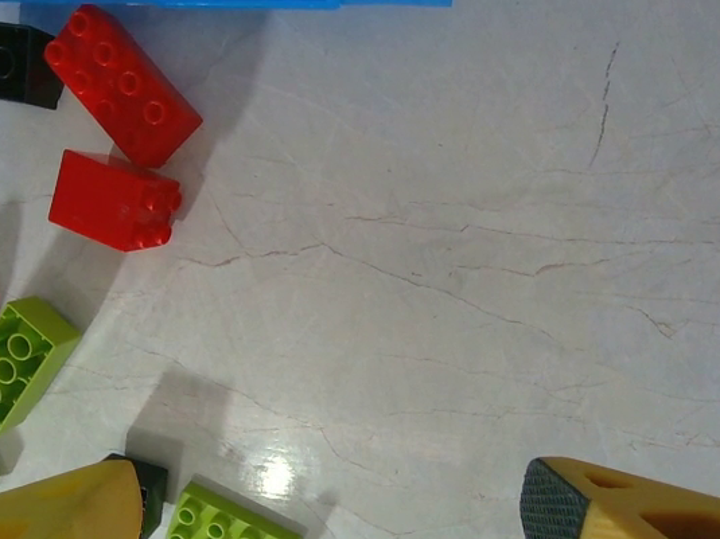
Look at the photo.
Query: With pixel x increasing to the right, is the lime-green brick at (229,536)'s x-coordinate minus the image centre's x positive or negative?
[A] positive
[B] negative
Result: B
Query: Wiping the photo from its right edge toward its left edge, which gets reached sooner, the lime-green brick at (229,536) or the green brick at (31,340)?
[A] the lime-green brick
[B] the green brick
Result: A
Query: Scanning the photo from top to bottom, which of the red block at (94,55) or the green brick at (31,340) would you reach first?
[A] the red block
[B] the green brick
Result: A
Query: Would the left arm have the shorter reach to the green brick at (31,340), if arms stood at the photo's left and right edges?
[A] yes
[B] no
Result: A
Query: If the red block at (94,55) swapped spots with whatever lies at the centre of the frame, would the red block at (94,55) head right or left?
[A] right
[B] left
Result: A
